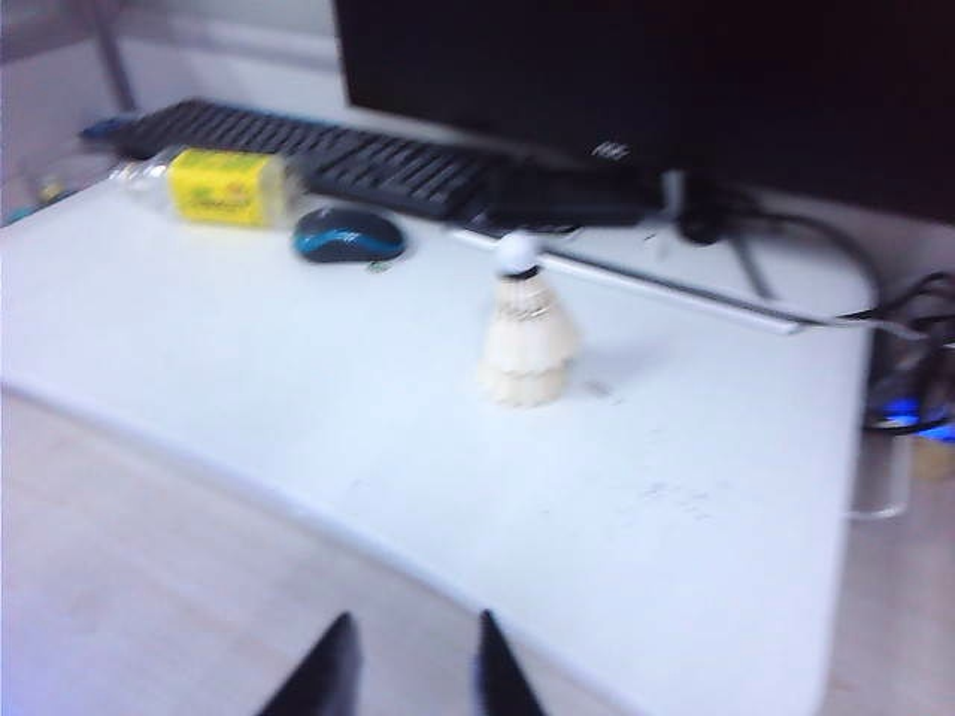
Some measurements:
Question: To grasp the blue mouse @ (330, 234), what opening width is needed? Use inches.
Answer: around 1.7 inches

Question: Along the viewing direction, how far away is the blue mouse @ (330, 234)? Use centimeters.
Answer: around 56.7 centimeters

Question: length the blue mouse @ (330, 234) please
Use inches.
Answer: around 3.5 inches

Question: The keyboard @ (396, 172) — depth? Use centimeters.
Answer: around 66.8 centimeters

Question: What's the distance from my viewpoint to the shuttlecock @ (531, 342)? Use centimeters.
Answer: around 41.8 centimeters

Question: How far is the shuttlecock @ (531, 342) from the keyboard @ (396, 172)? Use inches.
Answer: around 12.8 inches

